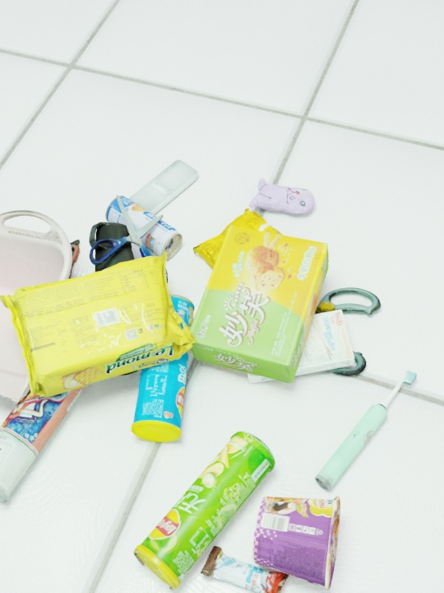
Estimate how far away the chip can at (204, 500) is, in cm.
99.2
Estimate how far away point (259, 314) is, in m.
1.084
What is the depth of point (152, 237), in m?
1.250
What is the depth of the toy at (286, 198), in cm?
129.7
